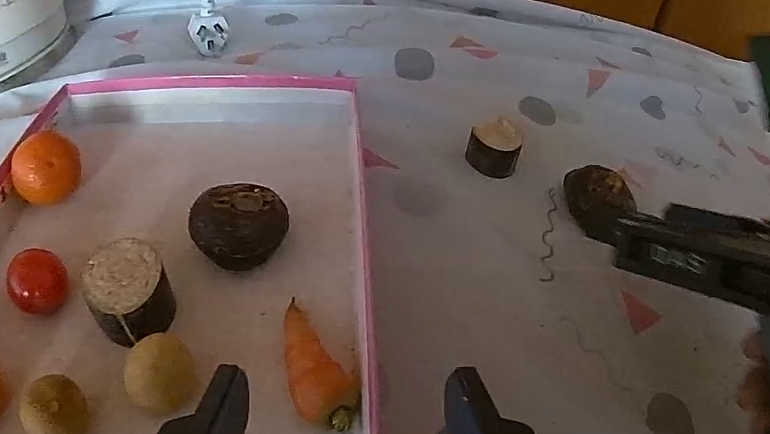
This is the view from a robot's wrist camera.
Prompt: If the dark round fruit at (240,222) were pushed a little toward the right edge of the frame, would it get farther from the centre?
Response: No.

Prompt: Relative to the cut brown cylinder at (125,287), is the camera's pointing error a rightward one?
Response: Yes.

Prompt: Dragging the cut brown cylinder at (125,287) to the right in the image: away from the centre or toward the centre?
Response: Toward the centre.

